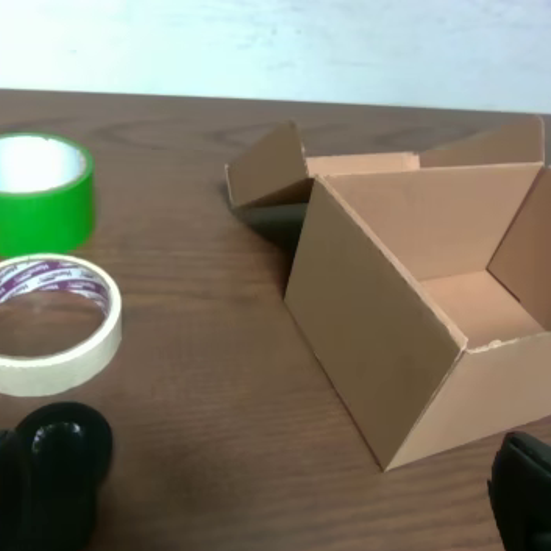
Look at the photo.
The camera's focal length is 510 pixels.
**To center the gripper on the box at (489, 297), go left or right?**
right

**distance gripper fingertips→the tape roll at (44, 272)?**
around 25.9 centimetres

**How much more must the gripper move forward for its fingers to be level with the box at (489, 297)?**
around 27.7 centimetres

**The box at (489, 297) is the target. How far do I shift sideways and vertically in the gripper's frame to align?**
18.2 centimetres right and 11.1 centimetres down

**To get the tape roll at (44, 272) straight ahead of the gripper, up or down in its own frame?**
down

